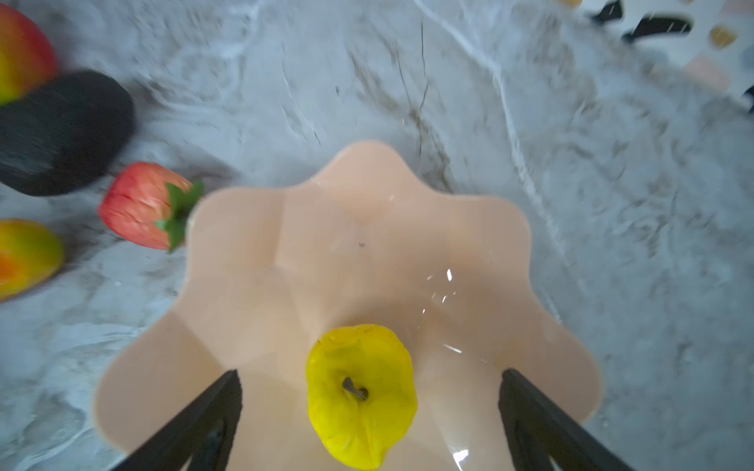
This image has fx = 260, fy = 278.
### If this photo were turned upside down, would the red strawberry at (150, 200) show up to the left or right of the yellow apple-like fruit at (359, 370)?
right

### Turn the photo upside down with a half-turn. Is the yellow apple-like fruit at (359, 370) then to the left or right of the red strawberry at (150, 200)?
left

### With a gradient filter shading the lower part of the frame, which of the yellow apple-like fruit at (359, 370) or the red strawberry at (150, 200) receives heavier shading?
the yellow apple-like fruit

